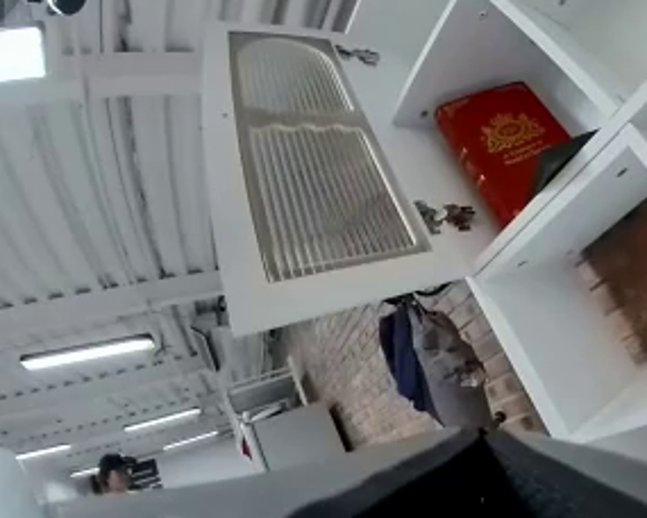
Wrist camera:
Question: Looking at this photo, what's the depth of the book near (500, 141)?
Answer: 19.0 in

Question: Tell me the distance between the point at (473, 400) and the book near (500, 141).
Answer: 19.6 in

Question: What's farther from the viewpoint: the point at (473, 400) or the point at (577, 301)?
Answer: the point at (473, 400)

Question: Which sits in front relative to the camera, the point at (620, 398) or the point at (325, 396)?
Answer: the point at (620, 398)

